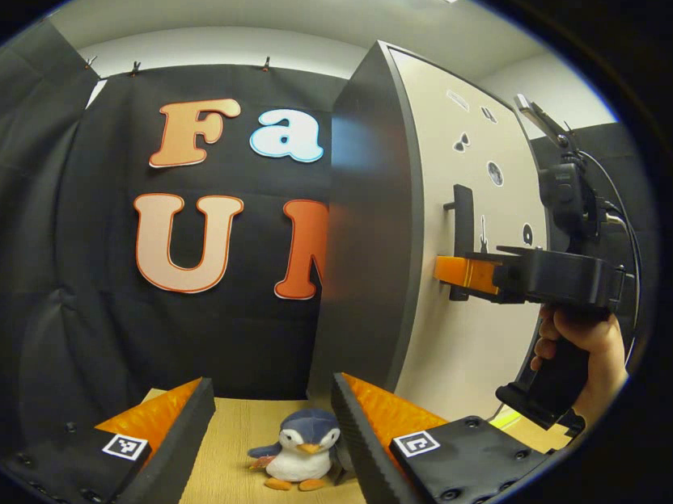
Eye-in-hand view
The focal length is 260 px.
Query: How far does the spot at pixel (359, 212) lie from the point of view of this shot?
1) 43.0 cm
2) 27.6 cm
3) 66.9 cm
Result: 1
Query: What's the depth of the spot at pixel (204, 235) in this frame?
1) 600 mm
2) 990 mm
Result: 1
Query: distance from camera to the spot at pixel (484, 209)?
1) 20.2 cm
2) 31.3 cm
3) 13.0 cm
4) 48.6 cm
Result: 2
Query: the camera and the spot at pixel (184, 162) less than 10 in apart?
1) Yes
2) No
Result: 2
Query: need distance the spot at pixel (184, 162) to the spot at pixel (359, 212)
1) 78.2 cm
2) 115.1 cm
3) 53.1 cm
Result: 3
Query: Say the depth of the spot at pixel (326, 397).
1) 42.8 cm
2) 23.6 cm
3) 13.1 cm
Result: 1
